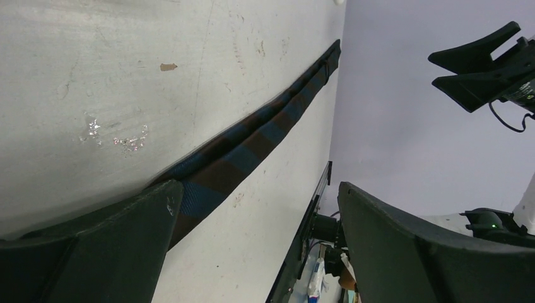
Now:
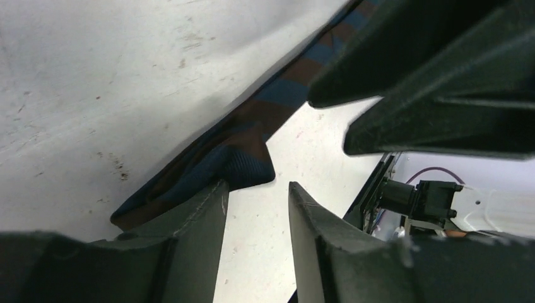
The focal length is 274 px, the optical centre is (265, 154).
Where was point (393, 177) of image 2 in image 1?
[319, 212]
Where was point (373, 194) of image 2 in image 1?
[308, 226]
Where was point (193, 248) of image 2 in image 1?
on the gripper
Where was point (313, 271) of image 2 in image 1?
on the gripper
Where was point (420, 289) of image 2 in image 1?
on the gripper
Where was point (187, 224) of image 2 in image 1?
on the gripper
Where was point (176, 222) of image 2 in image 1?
on the gripper
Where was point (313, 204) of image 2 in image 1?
on the gripper
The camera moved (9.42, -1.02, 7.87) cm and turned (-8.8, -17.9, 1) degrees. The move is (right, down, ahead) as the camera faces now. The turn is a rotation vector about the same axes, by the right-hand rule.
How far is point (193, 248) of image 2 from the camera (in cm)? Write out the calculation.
Same point in image 1: it moves with the camera, so can't triangulate
Depth ≈ 8.1 cm
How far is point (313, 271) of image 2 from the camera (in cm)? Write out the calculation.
Same point in image 1: it moves with the camera, so can't triangulate
Depth ≈ 6.3 cm
